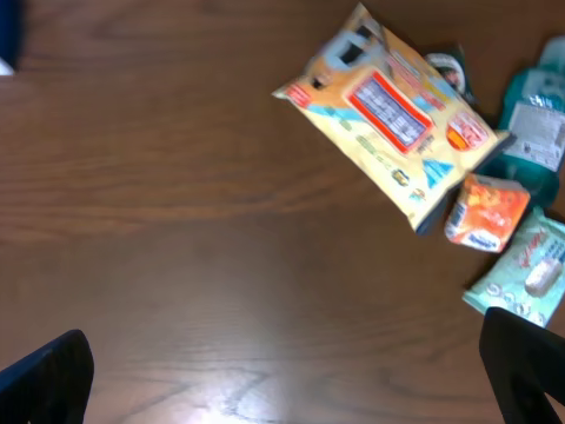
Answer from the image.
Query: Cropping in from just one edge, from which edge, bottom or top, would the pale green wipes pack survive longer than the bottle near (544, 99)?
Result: Top
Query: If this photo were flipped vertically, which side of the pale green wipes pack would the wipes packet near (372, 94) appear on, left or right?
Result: Left
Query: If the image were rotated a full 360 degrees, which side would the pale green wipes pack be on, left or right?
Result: Right
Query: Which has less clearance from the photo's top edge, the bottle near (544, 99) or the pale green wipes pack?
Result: The bottle
